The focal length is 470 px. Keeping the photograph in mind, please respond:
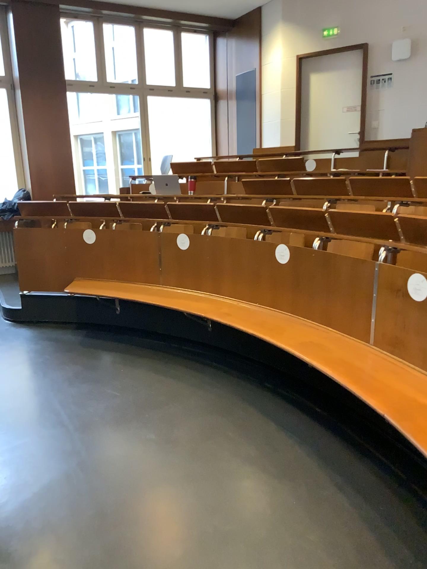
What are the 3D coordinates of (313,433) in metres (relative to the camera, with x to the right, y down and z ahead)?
(0.58, 0.90, 2.73)

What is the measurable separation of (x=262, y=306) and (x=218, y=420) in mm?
979

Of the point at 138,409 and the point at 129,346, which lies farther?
the point at 129,346

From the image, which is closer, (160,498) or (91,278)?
(160,498)

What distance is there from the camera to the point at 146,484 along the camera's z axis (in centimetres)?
233

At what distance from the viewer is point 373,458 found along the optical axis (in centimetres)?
248

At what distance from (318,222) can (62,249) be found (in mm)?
2652

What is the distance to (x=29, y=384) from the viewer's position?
3.46 meters

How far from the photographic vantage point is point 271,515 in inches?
83.0

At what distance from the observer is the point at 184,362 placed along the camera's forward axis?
3.82 m

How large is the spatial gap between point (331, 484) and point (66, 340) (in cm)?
284

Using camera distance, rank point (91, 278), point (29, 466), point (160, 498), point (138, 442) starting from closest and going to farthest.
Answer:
point (160, 498), point (29, 466), point (138, 442), point (91, 278)

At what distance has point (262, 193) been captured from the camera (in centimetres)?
456

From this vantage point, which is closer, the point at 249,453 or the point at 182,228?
the point at 249,453

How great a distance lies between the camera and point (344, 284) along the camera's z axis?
2896 millimetres

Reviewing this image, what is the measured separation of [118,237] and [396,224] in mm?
2635

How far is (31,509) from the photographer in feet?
7.18

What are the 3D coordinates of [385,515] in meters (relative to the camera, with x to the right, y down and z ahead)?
(0.76, 1.04, 2.08)

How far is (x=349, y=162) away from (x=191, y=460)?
355 centimetres

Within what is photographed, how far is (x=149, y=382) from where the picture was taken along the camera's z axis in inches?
136

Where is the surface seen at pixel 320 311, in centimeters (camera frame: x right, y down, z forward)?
(71, 22, 312)

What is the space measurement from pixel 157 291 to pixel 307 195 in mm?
1536

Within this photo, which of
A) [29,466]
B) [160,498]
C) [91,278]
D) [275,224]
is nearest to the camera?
[160,498]
